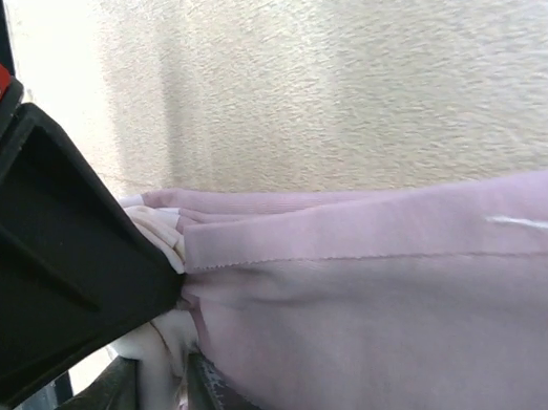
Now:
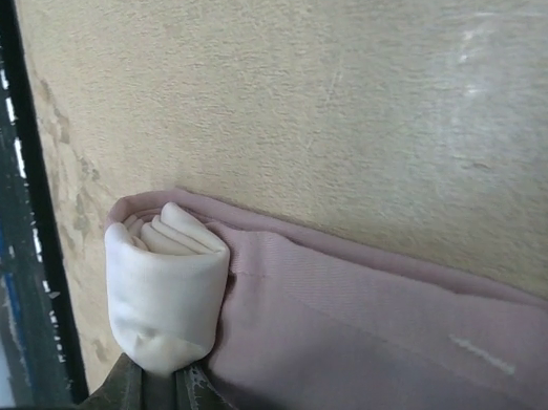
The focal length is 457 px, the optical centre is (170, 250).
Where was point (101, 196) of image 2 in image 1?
hidden
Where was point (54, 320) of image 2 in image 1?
hidden
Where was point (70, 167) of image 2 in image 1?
hidden
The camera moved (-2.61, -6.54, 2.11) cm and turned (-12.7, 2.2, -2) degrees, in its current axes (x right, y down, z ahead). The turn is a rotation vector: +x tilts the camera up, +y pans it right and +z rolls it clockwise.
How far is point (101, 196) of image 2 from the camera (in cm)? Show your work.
In image 1: hidden, so can't triangulate
Depth: about 17.3 cm
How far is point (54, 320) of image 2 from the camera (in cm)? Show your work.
In image 1: hidden, so can't triangulate
Depth: about 25.6 cm
